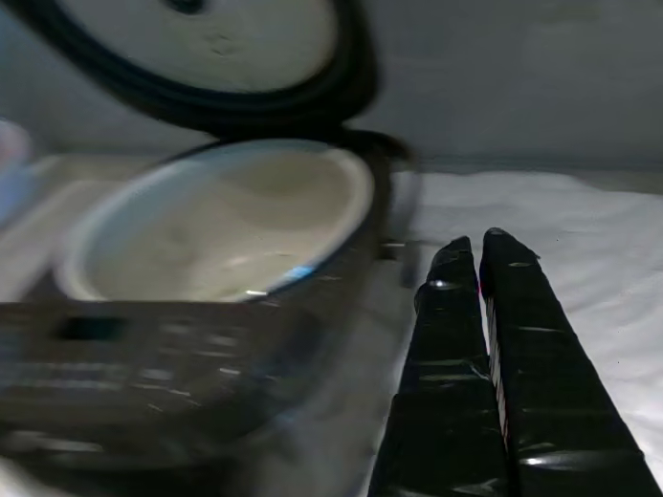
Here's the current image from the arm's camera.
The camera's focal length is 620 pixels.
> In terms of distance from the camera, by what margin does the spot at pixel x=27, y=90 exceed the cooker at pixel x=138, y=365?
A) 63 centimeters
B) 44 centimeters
A)
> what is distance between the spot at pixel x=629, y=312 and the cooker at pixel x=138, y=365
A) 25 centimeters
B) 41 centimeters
B)
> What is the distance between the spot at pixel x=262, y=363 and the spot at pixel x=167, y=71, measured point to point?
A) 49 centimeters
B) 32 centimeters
B)
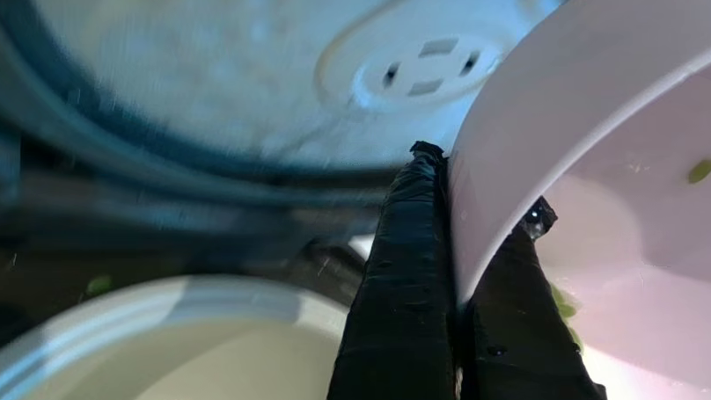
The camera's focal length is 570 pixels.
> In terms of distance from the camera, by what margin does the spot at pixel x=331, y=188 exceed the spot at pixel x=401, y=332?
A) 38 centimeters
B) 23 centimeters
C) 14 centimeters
C)
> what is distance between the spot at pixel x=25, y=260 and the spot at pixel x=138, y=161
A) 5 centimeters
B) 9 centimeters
A)
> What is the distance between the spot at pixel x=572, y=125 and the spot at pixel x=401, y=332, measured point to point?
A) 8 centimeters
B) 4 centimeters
B)
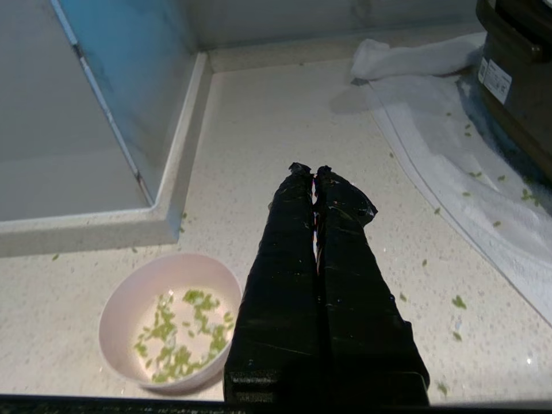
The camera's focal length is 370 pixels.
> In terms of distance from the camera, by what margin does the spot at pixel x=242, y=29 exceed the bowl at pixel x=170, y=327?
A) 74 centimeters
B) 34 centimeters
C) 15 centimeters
B)
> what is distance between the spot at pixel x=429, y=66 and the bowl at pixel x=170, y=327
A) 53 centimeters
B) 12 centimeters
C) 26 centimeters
A)
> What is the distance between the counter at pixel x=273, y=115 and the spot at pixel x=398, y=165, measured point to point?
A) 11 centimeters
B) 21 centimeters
B)
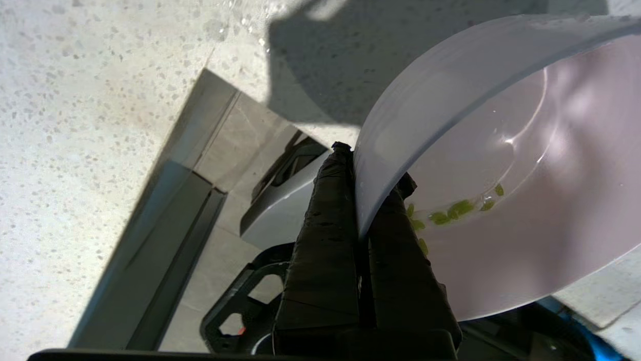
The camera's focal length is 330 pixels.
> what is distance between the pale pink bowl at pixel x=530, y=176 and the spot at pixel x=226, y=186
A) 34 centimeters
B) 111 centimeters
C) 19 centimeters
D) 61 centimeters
B)
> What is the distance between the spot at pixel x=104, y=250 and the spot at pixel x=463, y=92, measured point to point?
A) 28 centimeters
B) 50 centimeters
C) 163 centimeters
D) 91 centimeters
A)
